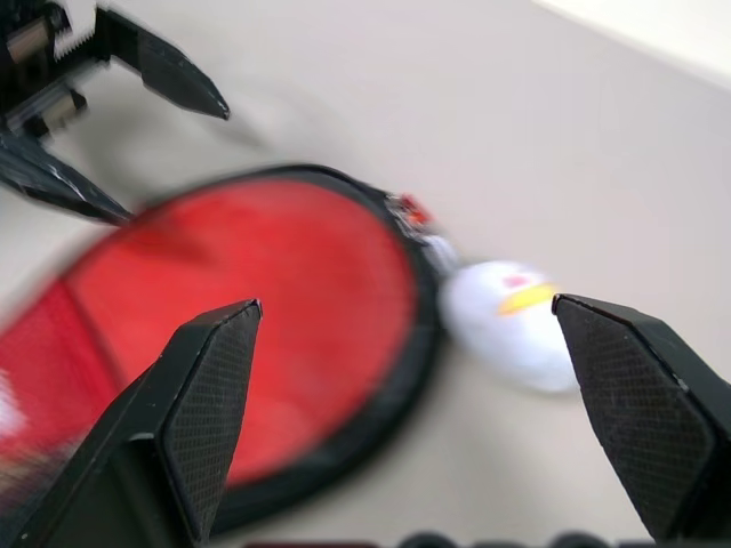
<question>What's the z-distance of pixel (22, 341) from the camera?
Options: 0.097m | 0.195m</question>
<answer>0.195m</answer>
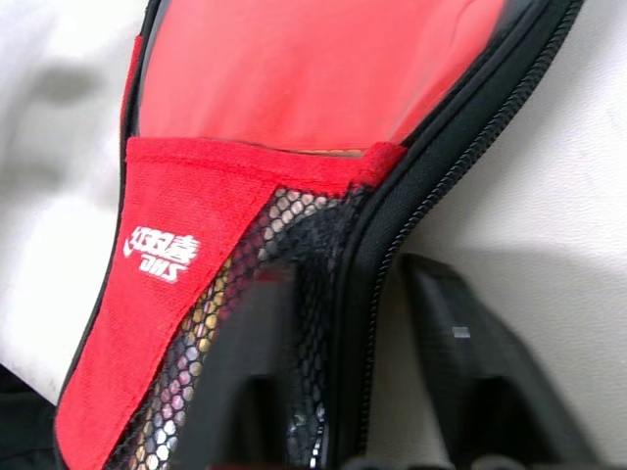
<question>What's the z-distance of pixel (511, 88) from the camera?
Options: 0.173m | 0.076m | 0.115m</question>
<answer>0.076m</answer>
